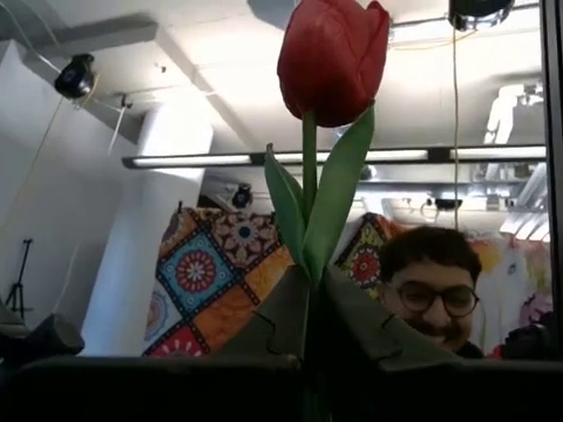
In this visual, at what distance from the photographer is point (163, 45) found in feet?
9.18

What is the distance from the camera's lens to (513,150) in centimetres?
244.2

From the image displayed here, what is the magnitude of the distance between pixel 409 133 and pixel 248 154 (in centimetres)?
156.0

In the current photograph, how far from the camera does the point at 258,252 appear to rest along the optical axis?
198.0cm

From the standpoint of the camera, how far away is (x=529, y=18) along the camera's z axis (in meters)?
2.27

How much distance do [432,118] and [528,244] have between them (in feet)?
6.19

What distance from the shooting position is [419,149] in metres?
2.51

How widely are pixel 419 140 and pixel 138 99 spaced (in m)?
2.60

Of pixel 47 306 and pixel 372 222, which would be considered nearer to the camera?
pixel 372 222

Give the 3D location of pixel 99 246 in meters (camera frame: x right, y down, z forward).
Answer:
(-1.728, 0.340, 3.573)

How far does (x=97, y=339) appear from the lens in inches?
120.91

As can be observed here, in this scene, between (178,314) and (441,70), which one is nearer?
(178,314)

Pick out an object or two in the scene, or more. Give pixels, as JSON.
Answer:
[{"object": "person", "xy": [434, 292]}]

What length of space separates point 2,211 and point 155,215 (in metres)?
1.16

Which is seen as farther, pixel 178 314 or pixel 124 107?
pixel 124 107

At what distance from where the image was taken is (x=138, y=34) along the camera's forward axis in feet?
9.04

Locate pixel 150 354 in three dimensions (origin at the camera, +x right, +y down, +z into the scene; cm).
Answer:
(-64.7, 71.1, 185.8)

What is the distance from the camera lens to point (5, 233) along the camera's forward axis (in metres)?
2.96
